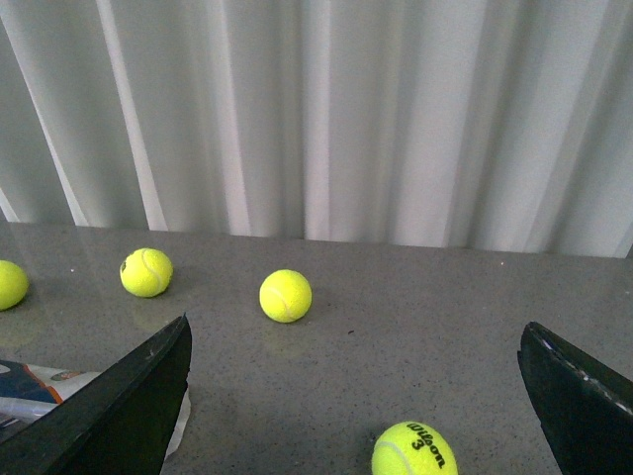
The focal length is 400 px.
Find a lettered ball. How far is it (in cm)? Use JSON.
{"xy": [413, 450], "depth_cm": 30.3}
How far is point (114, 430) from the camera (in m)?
0.07
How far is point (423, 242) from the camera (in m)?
0.71
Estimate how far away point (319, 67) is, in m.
0.56
